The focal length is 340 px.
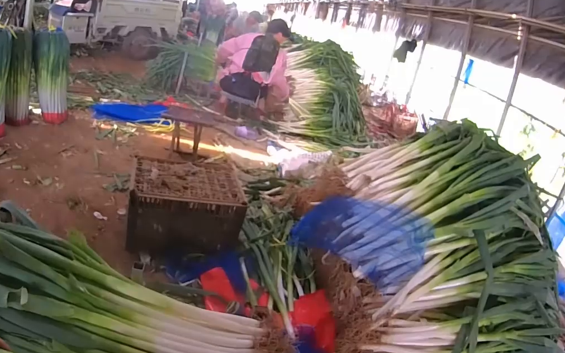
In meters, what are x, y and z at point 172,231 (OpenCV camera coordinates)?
(-0.434, 0.226, 1.319)

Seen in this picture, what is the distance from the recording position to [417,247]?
3.362 ft

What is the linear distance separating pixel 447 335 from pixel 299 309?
22.77 inches

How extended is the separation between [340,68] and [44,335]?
11.259 feet

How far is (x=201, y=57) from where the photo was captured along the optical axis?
2888 millimetres

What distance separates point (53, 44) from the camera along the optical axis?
1.66m

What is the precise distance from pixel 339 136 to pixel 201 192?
7.289 ft

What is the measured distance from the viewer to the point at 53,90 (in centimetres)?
180.3

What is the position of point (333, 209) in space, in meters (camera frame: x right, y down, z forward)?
(0.193, 0.124, 1.282)

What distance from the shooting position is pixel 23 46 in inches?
59.00

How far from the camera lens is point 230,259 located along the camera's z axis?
1.40 m

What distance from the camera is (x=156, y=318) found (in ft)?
2.13

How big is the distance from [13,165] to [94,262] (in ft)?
4.05

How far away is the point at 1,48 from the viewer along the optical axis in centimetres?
125.5

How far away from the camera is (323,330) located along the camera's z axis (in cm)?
109.2

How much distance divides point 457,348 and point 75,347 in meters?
1.04

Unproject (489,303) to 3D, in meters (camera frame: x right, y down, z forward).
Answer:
(0.686, 0.407, 0.909)

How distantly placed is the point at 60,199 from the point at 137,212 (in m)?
0.47
